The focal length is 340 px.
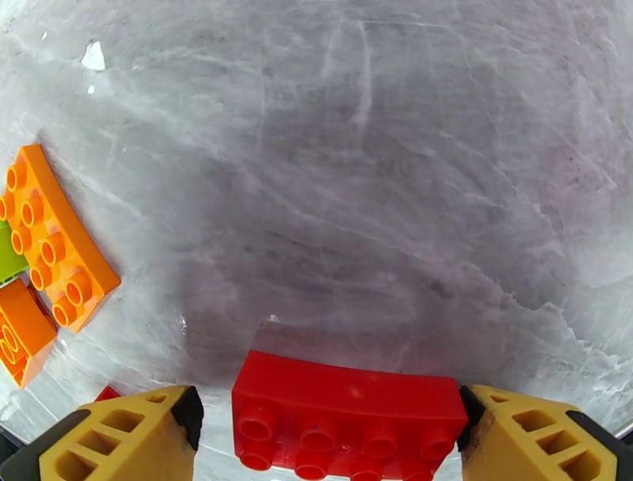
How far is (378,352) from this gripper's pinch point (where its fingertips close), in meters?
0.022

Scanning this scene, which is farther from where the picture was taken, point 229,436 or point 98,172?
point 229,436

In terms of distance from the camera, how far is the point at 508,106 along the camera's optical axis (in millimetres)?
67

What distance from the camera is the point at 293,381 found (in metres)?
0.081

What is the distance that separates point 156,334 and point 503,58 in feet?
0.422

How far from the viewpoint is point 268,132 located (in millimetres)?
74

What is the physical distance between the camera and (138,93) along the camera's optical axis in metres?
0.073

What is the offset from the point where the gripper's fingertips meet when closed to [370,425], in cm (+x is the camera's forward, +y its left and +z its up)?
(-1.7, -0.9, 0.3)

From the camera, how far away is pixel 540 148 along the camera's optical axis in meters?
0.069

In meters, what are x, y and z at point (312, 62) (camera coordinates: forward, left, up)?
(0.069, 0.003, 0.042)

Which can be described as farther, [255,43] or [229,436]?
[229,436]

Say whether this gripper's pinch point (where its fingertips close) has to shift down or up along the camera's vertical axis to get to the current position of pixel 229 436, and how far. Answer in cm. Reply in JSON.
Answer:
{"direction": "down", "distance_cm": 2.5}

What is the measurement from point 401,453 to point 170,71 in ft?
0.390

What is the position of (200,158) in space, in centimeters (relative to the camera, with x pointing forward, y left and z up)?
(7.7, 3.1, 2.1)

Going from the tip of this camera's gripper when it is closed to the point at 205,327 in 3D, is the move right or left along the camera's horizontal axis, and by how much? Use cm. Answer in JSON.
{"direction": "left", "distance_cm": 3.7}

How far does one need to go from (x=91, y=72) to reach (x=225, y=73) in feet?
0.163

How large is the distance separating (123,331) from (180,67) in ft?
0.286

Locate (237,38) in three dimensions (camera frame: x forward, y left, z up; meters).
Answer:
(0.068, 0.021, 0.050)

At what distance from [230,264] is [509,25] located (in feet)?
0.323

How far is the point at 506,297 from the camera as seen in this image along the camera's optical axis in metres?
0.081

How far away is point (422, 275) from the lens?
0.267 ft

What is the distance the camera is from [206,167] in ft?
0.255

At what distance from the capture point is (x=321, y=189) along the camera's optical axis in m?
0.077

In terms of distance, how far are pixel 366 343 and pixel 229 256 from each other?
0.143 feet

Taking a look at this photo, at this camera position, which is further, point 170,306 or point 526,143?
point 170,306
